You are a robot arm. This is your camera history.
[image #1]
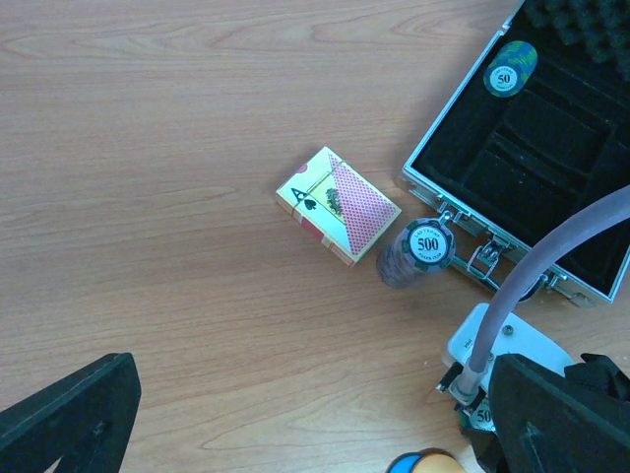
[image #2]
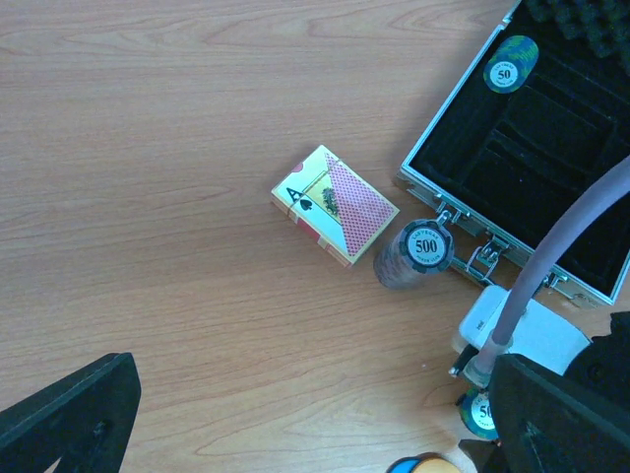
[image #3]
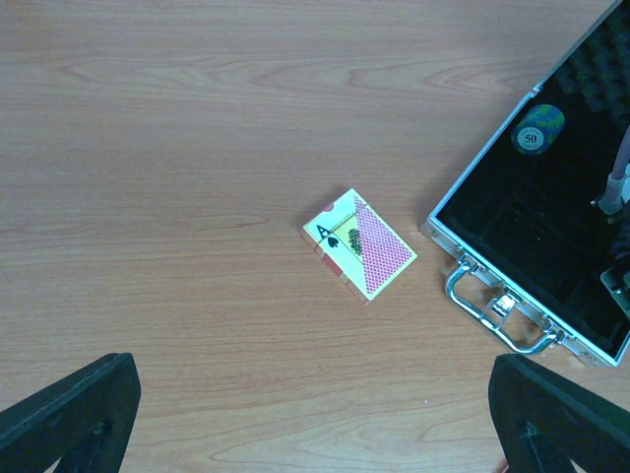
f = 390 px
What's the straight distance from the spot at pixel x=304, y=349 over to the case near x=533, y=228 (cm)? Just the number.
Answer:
25.0
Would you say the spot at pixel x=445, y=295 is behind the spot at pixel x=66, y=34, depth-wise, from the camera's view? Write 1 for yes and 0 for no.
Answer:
0
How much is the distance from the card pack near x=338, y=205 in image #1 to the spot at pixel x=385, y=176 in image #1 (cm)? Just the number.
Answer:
6.8
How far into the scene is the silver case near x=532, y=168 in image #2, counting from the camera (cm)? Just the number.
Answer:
36.2
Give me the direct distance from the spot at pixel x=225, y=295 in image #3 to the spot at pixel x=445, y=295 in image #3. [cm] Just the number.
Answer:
20.4
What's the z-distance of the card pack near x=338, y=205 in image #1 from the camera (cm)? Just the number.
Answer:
32.9
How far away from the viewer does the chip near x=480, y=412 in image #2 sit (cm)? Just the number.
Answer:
28.1
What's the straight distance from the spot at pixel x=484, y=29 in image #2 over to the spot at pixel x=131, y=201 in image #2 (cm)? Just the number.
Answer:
41.6
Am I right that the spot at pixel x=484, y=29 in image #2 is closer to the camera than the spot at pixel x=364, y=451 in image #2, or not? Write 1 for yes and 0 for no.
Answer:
0
